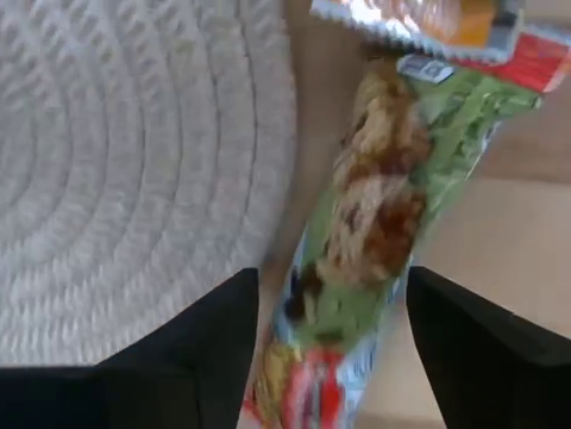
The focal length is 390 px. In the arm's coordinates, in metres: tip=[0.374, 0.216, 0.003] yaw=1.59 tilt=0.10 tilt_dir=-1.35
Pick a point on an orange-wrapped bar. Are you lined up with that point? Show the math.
Orange-wrapped bar: at (432, 22)
Going straight down, the gripper lands at: (337, 280)
Error right in the picture ≈ 0.018 m
Error up in the picture ≈ 0.066 m
Picture right, in the arm's axes = (cos(yaw), sin(yaw)) = (cos(1.59), sin(1.59)) = (-0.019, 1.000)
Picture up, in the arm's axes = (-sin(yaw), cos(yaw)) = (-1.000, -0.019)
Move = error right * picture right + error up * picture up = 0.018 * (-0.019, 1.000) + 0.066 * (-1.000, -0.019) = (-0.066, 0.017) m
Goal = tip + move = (0.374, 0.216) + (-0.066, 0.017) = (0.308, 0.233) m
Length of the move = sqrt((-0.066)^2 + 0.017^2) = 0.068 m
Lined up (within 0.02 m)? 0.068 >= 0.02, so no
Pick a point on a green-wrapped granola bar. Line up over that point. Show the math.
Green-wrapped granola bar: at (377, 221)
Going straight down, the gripper lands at: (337, 280)
Error right in the picture ≈ 0.009 m
Error up in the picture ≈ 0.022 m
Picture right, in the arm's axes = (cos(yaw), sin(yaw)) = (cos(1.59), sin(1.59)) = (-0.019, 1.000)
Picture up, in the arm's axes = (-sin(yaw), cos(yaw)) = (-1.000, -0.019)
Move = error right * picture right + error up * picture up = 0.009 * (-0.019, 1.000) + 0.022 * (-1.000, -0.019) = (-0.022, 0.009) m
Goal = tip + move = (0.374, 0.216) + (-0.022, 0.009) = (0.352, 0.225) m
Length of the move = sqrt((-0.022)^2 + 0.009^2) = 0.024 m
Already lined up (within 0.02 m)? 0.024 >= 0.02, so no
